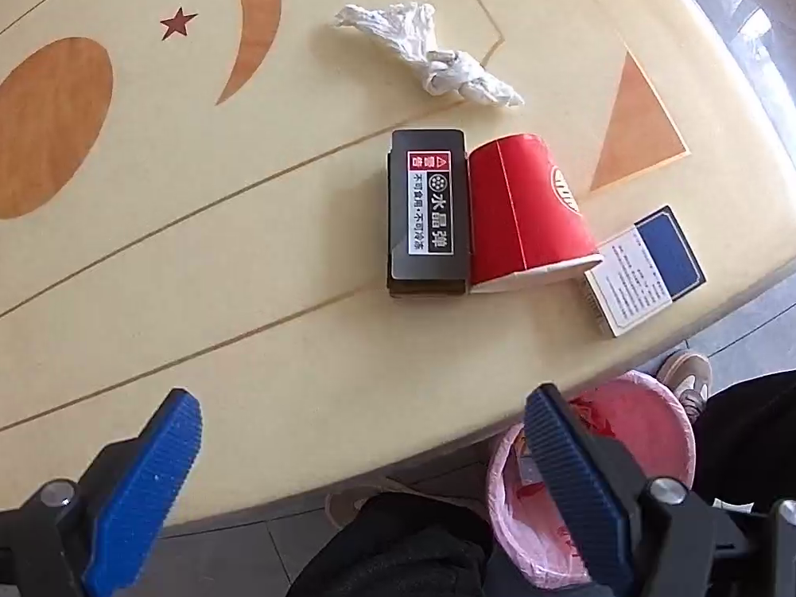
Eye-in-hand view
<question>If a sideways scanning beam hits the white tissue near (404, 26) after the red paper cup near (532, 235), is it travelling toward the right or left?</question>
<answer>left</answer>
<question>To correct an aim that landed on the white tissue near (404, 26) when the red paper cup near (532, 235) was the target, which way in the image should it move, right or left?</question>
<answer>right</answer>
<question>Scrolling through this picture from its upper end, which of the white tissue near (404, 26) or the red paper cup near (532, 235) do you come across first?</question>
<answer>the white tissue</answer>
